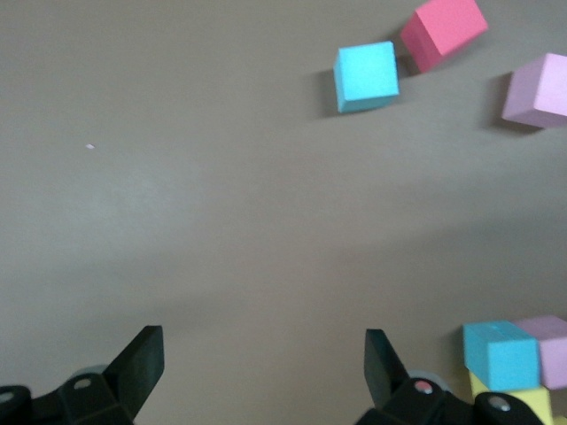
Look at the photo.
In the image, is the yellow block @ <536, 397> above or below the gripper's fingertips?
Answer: below
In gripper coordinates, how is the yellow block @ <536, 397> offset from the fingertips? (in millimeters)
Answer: right: 309; down: 176; forward: 229
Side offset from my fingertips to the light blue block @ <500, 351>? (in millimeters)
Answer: right: 267
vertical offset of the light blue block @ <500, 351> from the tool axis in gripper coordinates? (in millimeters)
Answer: down: 121
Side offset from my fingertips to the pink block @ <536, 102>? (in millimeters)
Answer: right: 294
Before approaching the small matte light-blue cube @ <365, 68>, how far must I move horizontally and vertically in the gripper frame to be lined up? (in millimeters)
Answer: right: 100; up: 210
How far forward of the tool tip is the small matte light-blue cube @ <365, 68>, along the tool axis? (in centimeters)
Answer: 24.5
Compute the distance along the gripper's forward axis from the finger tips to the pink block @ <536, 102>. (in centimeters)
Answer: 23.9
